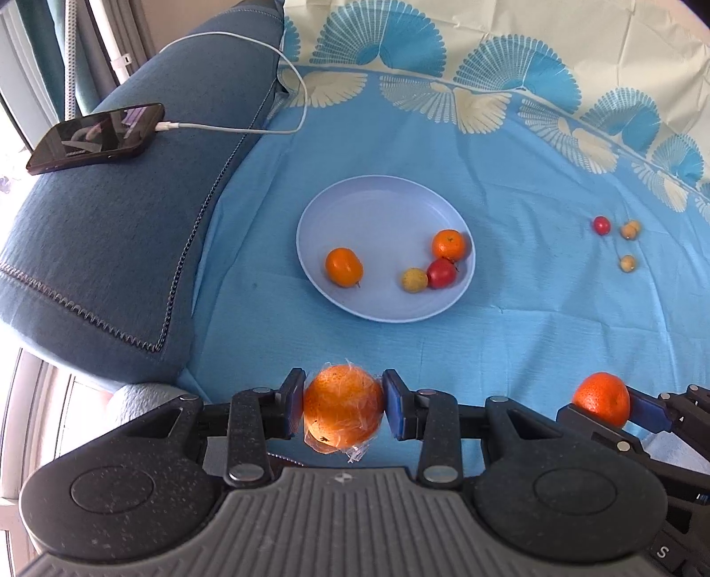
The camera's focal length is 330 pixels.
Question: From the camera's view, can you rule out the red tomato at pixel 442,271 being to the right of the black phone?
A: no B: yes
Answer: A

Question: If the image is read out row by row starting from the top, is the small yellow fruit at pixel 415,281 reached after the black phone?
A: yes B: no
Answer: A

Question: Does nudging the red tomato at pixel 442,271 on its right side, as the camera sees it, move it farther or closer, relative to the black phone?
A: farther B: closer
Answer: B

Question: For a close-range photo scan at the same distance, which of the fruit plate at pixel 388,219 or the red tomato at pixel 442,271 would take fewer shots to cover completely?
A: the red tomato B: the fruit plate
Answer: A

Question: If the camera moved only as far as the black phone is away, would it still fall short of the red tomato at pixel 442,271?
A: no B: yes
Answer: B

